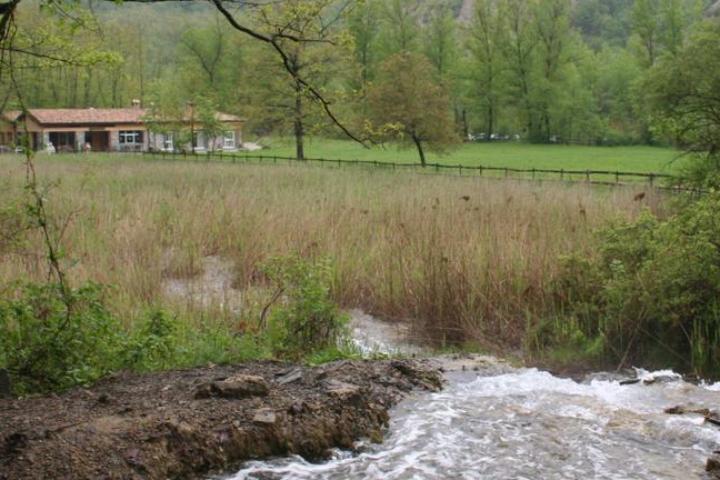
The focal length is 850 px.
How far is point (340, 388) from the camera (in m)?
7.020
